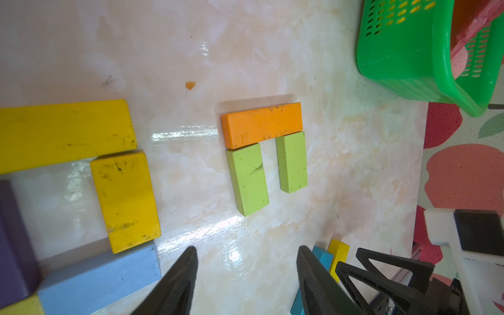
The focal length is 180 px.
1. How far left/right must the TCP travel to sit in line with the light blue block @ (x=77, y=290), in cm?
Left by 10.5 cm
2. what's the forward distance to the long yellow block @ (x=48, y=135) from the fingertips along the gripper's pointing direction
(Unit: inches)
About 1.0 in
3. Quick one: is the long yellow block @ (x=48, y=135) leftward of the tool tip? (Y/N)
Y
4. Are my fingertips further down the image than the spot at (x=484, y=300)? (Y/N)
N
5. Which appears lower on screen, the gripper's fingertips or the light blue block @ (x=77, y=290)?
The light blue block @ (x=77, y=290)
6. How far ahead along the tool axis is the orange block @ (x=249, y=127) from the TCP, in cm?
About 8.8 cm
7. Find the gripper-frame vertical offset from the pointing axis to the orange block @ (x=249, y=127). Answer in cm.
Up by 3.7 cm
